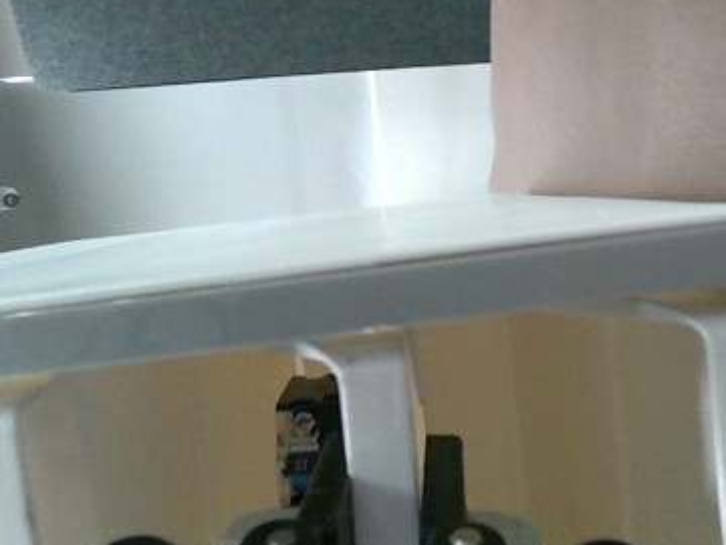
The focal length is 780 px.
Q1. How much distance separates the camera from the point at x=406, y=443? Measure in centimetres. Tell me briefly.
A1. Looking through the camera, the point at x=406, y=443 is about 14.1cm away.

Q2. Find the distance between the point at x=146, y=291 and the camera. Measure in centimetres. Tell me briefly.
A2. The range from the camera to the point at x=146, y=291 is 13.0cm.

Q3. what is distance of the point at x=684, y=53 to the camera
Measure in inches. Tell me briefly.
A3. The distance between the lens and the point at x=684, y=53 is 8.4in.

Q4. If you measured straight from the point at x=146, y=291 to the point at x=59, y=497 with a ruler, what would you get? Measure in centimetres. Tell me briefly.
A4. The direct distance between the point at x=146, y=291 and the point at x=59, y=497 works out to 5.0cm.

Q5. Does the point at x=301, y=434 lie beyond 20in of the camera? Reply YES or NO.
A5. NO

